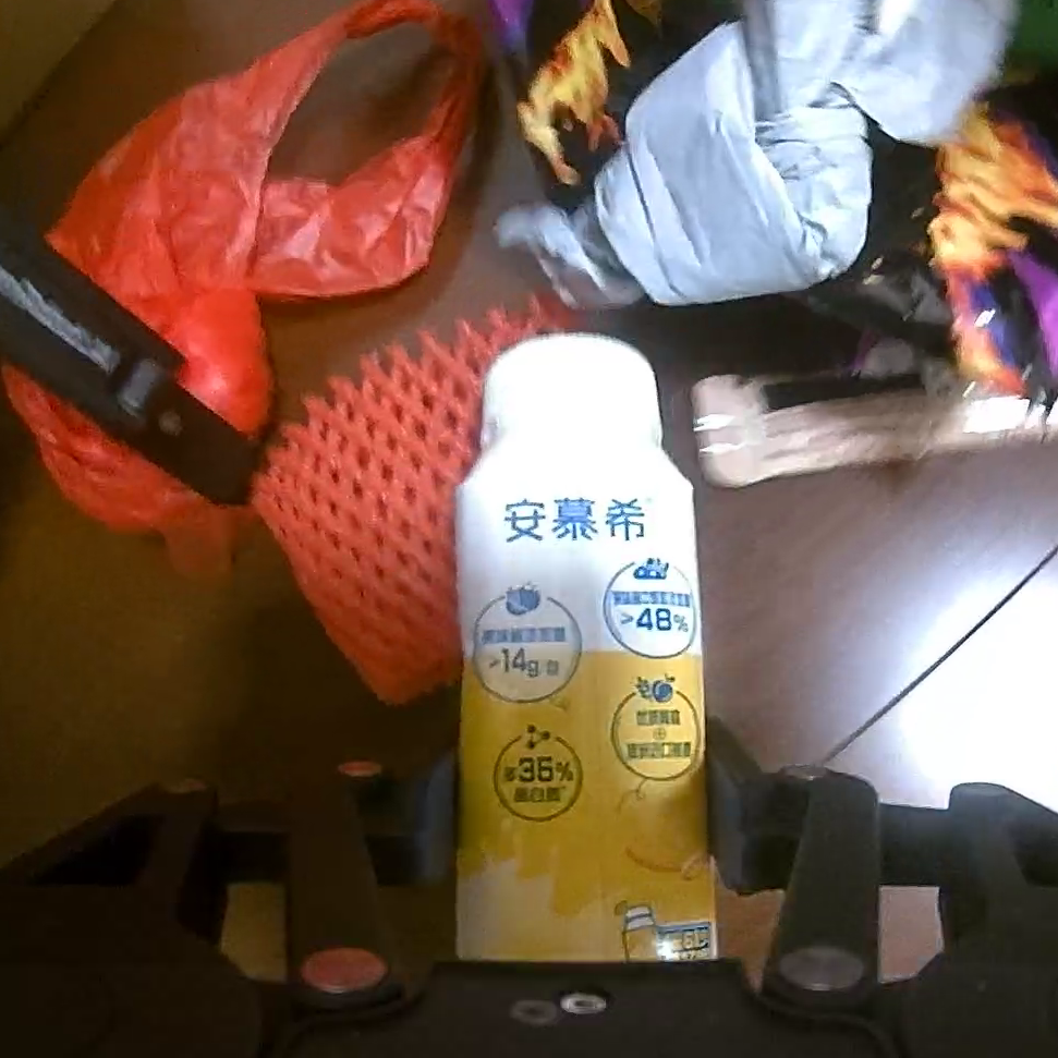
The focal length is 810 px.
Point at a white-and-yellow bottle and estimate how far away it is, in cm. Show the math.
Pixel: (576, 632)
Endpoints: (462, 648), (702, 648)
Apparent size = 702 - 462 = 240 px
Actual size ≈ 3.8 cm
Distance from the camera = focal length × actual size / apparent size = 810 × 3.8 / 240 = 12.8 cm
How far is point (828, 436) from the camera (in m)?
0.209
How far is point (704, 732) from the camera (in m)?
0.125
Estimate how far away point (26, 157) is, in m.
0.293
